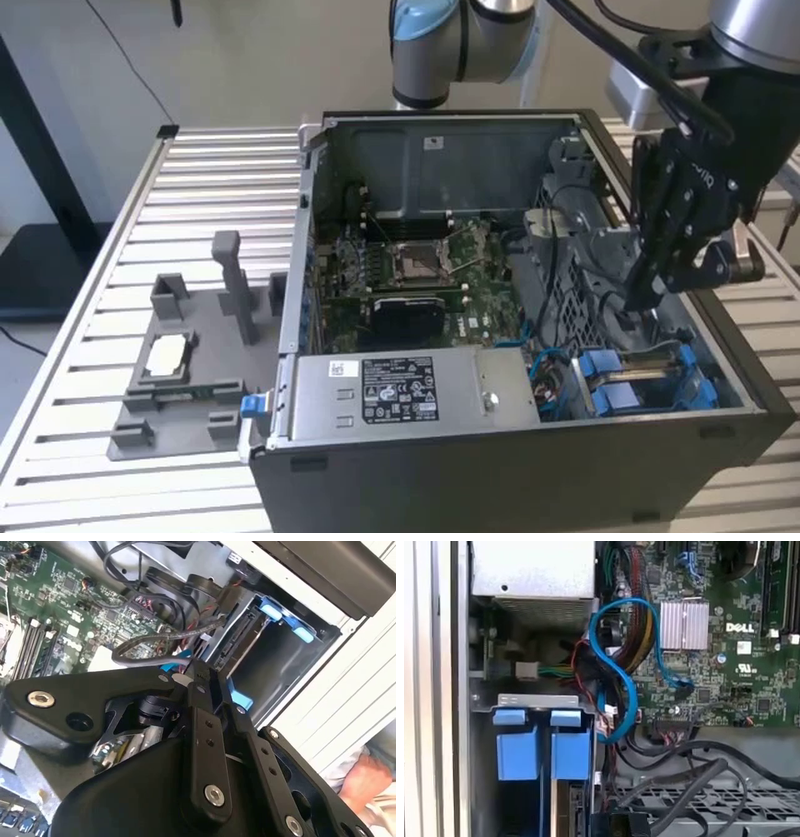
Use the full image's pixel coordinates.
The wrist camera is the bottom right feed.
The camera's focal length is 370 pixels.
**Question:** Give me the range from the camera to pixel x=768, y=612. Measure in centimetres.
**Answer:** 33.4cm.

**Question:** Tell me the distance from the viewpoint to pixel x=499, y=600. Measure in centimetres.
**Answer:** 19.7cm.

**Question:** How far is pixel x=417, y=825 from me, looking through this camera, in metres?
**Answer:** 0.352m.

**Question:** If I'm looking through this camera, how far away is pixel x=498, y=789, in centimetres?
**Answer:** 27.3cm.

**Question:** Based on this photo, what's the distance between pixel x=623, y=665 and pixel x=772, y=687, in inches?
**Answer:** 6.2in.

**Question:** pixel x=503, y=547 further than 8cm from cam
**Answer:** Yes.

